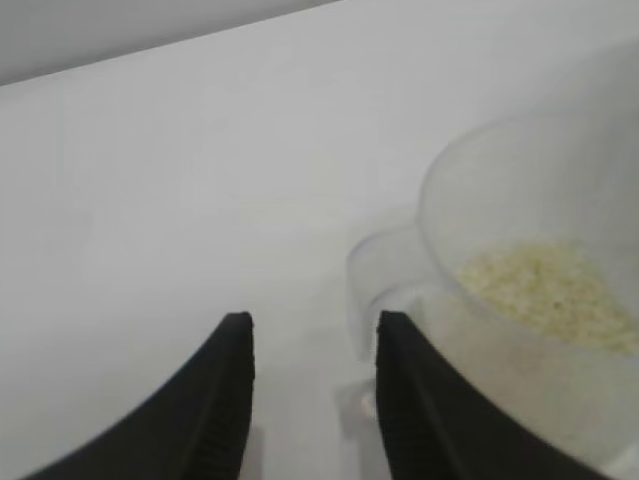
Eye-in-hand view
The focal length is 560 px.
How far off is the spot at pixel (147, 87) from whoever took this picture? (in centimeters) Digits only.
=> 32.6
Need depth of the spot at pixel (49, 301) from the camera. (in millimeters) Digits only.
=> 219
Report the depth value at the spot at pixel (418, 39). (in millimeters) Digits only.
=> 329
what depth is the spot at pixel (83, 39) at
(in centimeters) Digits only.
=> 35.5
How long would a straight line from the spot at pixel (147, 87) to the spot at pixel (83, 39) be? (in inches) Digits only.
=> 2.7
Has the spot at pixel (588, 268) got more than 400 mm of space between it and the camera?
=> No
